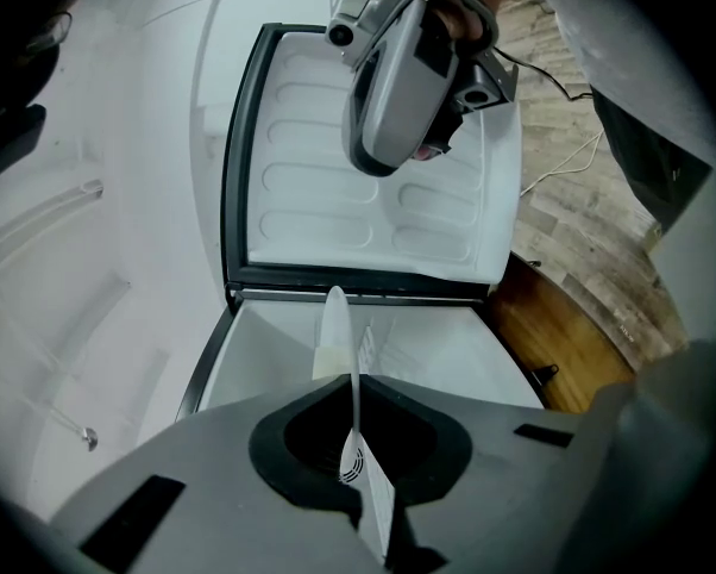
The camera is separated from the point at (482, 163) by 27.8 cm.
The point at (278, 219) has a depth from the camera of 23.0 cm.
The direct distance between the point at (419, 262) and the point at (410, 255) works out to 1.9 cm.
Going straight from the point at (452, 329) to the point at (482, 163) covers 36.6 cm.
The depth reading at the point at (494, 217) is 30.4 cm.
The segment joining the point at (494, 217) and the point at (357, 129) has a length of 36.7 cm.
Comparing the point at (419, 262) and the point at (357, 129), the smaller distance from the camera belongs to the point at (357, 129).
